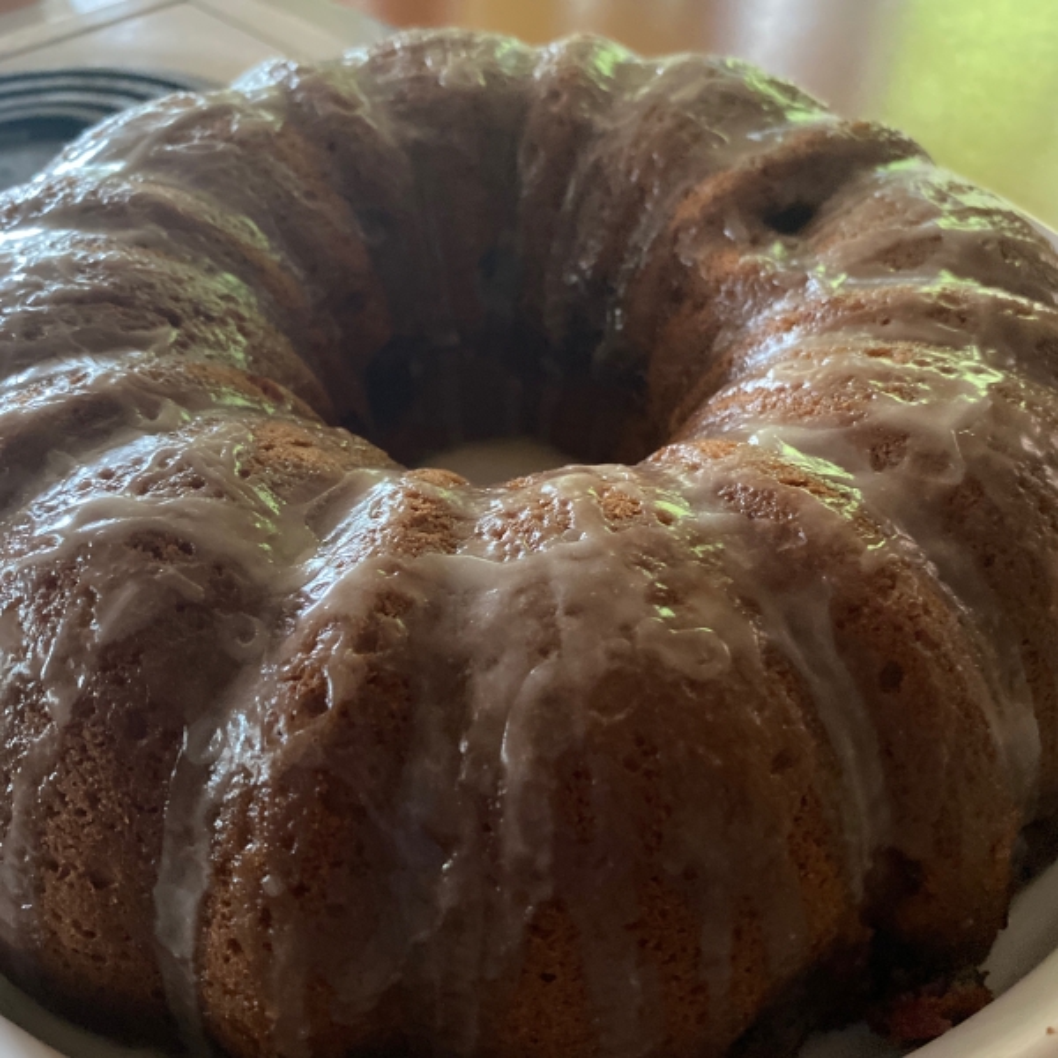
The spot at pixel x=547, y=670 and the cake crumb located at x=931, y=1009 sit about 4 inches from each other.
In the real scene, the spot at pixel x=977, y=425 and the spot at pixel x=716, y=237 are separated by 4 inches, point to point.
In this image, the depth of the cake crumb located at x=931, y=1009 is roughly 12 inches.
The camera sees the spot at pixel x=790, y=186 at a depth of 16 inches.
The spot at pixel x=547, y=670 is at a depth of 12 inches.
For the spot at pixel x=716, y=237 versus the spot at pixel x=977, y=425, closer to the camera is the spot at pixel x=977, y=425.
